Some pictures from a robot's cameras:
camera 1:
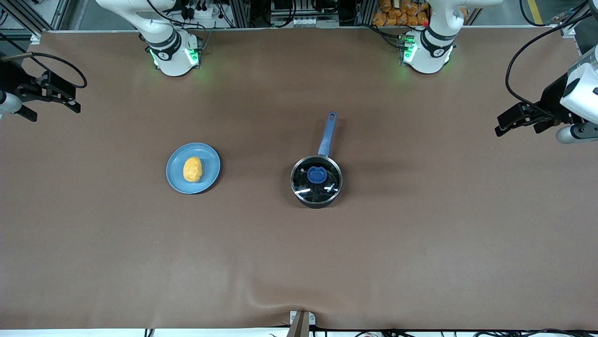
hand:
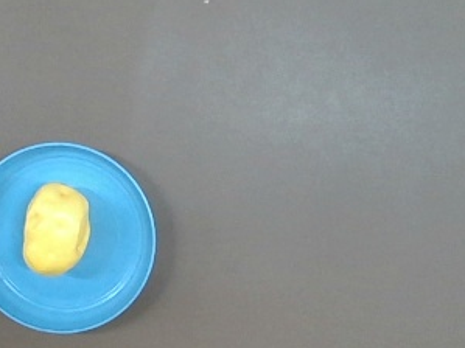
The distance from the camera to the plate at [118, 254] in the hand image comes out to 62.9 centimetres.
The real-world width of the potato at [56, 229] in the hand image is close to 6.4 centimetres.
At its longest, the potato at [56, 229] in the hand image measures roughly 9.2 centimetres.
